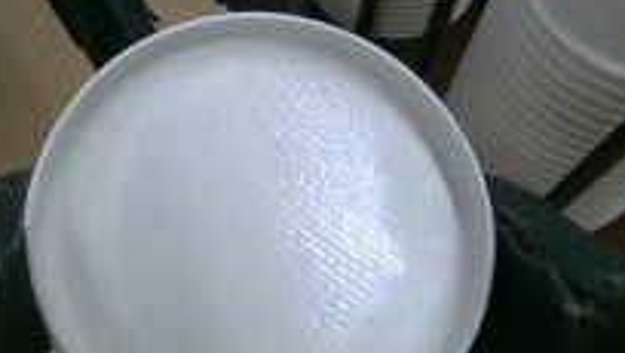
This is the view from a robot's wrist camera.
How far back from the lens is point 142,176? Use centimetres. Close to 8.3 cm.
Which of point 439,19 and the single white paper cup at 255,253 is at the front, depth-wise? The single white paper cup at 255,253 is closest.
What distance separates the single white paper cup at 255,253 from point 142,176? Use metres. It comes to 0.017 m.
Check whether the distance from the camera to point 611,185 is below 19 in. yes
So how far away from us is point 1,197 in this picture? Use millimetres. 84 mm.
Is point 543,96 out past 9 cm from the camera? yes
